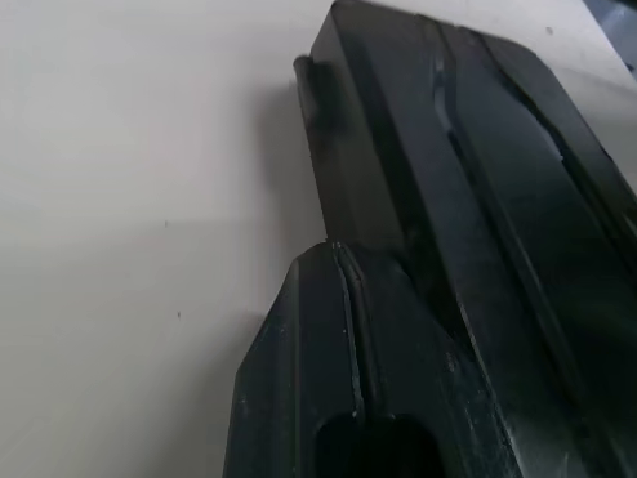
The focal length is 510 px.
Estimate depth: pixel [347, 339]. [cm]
approximately 6.6 centimetres
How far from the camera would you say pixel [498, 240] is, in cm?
approximately 9.4 centimetres
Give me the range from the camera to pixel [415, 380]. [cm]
approximately 6.1 centimetres
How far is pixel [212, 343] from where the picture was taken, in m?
approximately 0.092 metres
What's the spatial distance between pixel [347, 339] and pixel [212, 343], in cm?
approximately 3.5 centimetres
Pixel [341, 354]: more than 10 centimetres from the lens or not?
no
